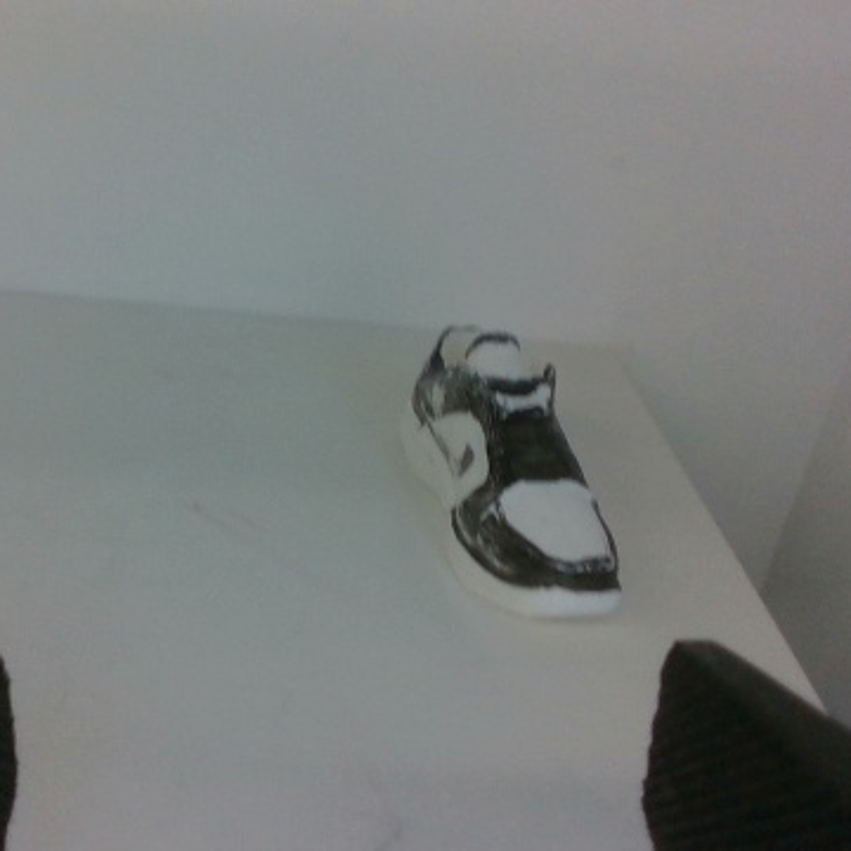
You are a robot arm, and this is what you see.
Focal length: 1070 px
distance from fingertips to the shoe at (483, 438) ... 32.3 centimeters
